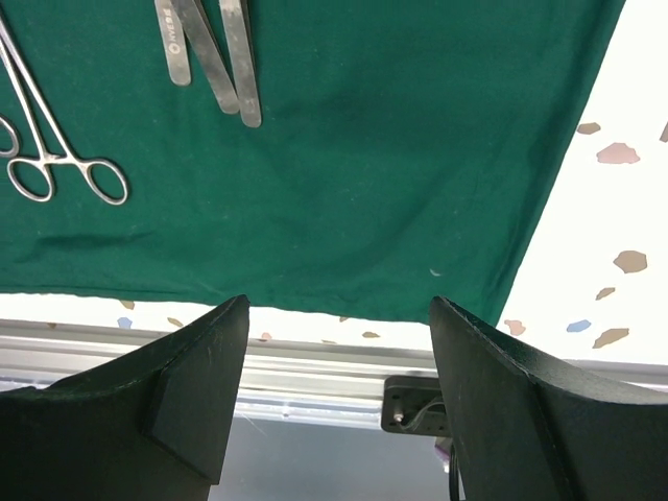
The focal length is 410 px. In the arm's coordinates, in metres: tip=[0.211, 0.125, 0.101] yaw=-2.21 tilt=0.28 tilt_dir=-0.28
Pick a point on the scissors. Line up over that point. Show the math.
Scissors: at (45, 159)
Going straight down, the gripper lands at: (357, 192)
Error right in the picture ≈ -0.177 m
Error up in the picture ≈ 0.015 m
Picture right, in the arm's axes = (cos(yaw), sin(yaw)) = (cos(-2.21), sin(-2.21)) = (-0.597, -0.803)
Picture up, in the arm's axes = (-sin(yaw), cos(yaw)) = (0.803, -0.597)
Move = error right · picture right + error up · picture up = -0.177 · (-0.597, -0.803) + 0.015 · (0.803, -0.597) = (0.118, 0.133) m
Goal = tip + move = (0.211, 0.125) + (0.118, 0.133) = (0.329, 0.258) m
Distance to move = √(0.118² + 0.133²) = 0.178 m
Lined up to begin with (within 0.02 m)? 0.178 ≥ 0.02, so no
